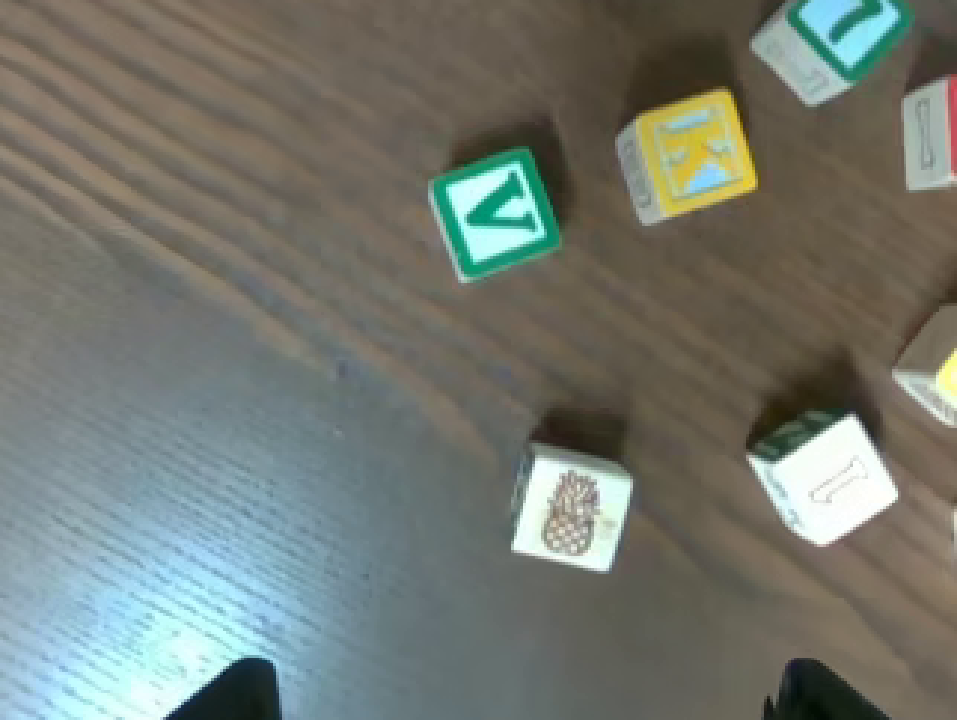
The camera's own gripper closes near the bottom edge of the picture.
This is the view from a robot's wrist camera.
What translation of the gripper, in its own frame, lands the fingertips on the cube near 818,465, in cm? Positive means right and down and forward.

(9.1, 8.0, 17.7)

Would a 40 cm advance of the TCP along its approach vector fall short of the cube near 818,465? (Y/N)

N

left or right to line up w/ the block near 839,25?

right

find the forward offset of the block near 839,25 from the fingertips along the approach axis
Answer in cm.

22.7

